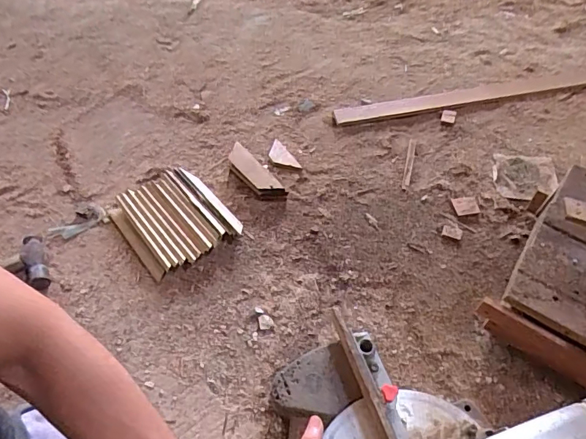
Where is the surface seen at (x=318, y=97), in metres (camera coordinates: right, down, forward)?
(0.052, -0.250, 0.933)

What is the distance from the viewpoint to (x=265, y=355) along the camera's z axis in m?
0.62

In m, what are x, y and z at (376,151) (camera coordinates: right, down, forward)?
(0.152, -0.123, 0.831)

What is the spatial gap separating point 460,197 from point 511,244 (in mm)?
110

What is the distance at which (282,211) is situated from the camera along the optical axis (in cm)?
76.0

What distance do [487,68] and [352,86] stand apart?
0.927ft

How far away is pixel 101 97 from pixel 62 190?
0.26 m

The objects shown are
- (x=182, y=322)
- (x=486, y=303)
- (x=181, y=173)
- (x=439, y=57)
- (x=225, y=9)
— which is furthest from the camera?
(x=225, y=9)

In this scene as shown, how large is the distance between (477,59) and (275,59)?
1.437ft

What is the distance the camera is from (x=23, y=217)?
2.535 ft

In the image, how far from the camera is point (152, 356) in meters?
0.62

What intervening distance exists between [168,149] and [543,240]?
0.64 meters

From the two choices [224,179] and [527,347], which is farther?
[224,179]

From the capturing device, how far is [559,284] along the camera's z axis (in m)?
0.56

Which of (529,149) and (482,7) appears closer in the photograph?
(529,149)

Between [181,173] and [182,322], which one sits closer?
[182,322]

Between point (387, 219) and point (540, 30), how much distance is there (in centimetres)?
67.0

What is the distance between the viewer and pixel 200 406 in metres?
0.58

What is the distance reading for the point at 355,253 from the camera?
27.70 inches

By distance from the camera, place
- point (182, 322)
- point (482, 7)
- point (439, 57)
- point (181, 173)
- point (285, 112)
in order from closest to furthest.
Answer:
point (182, 322) → point (181, 173) → point (285, 112) → point (439, 57) → point (482, 7)

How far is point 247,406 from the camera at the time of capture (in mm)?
582

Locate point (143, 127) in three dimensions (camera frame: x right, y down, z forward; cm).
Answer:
(-29.5, -18.1, 90.3)

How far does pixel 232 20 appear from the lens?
1159mm
